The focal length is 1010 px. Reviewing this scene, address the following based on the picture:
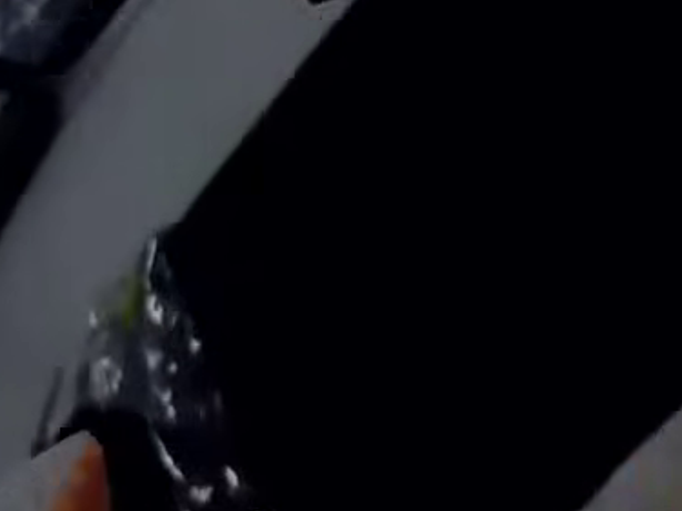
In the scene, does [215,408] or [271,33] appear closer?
[215,408]

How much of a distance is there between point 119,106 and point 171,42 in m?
0.06

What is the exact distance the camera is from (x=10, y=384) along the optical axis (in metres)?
0.61

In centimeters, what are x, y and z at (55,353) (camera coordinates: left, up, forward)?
(16.8, -5.6, 56.5)

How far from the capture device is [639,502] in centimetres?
18.0

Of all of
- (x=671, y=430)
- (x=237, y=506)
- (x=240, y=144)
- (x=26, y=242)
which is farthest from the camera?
(x=26, y=242)

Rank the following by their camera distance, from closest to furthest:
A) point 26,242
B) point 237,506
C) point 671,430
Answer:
point 671,430
point 237,506
point 26,242

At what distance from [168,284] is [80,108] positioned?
0.34 metres

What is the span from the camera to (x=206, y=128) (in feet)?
1.67

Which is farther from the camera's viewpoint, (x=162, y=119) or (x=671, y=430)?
(x=162, y=119)

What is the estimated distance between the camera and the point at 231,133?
0.48 meters

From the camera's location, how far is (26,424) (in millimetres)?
566

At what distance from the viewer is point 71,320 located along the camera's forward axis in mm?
559

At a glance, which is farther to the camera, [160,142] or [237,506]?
[160,142]

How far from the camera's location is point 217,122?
0.50m

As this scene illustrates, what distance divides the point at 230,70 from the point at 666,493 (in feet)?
1.26

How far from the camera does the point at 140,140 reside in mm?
569

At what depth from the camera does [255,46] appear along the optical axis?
1.640 feet

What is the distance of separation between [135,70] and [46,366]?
195mm

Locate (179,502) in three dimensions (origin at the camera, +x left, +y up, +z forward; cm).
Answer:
(5.6, -8.4, 33.1)

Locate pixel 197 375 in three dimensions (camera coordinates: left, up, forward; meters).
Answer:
(0.051, -0.042, 0.349)

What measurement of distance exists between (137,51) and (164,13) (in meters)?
0.03

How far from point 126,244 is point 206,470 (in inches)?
9.04
